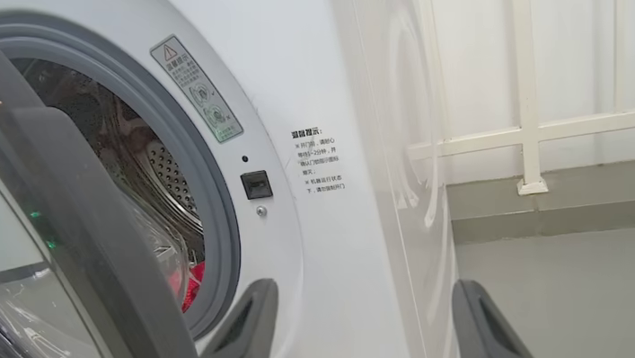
Question: camera distance: the white railing located at column 521, row 77 less than the warning sticker located at column 196, row 88? Write 1 for yes and 0 for no.
Answer: 0

Question: camera distance: pixel column 321, row 30 less than pixel column 67, row 21? Write 1 for yes and 0 for no.
Answer: 1

Question: camera distance: pixel column 255, row 44 less than pixel column 595, row 164? Write 1 for yes and 0 for no.
Answer: 1

Question: camera distance: pixel column 623, row 30 less than pixel column 418, row 130? Write 1 for yes and 0 for no.
Answer: 0

